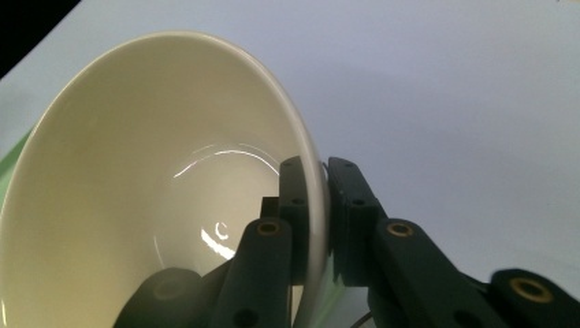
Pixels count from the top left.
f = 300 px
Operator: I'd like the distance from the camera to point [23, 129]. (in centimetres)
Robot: 36.7
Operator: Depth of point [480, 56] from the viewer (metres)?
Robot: 0.208
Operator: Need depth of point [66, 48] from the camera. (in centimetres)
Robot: 41.1
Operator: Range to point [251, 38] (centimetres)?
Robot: 29.3
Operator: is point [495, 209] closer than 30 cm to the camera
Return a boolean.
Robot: true
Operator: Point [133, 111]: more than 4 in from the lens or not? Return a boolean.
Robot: true
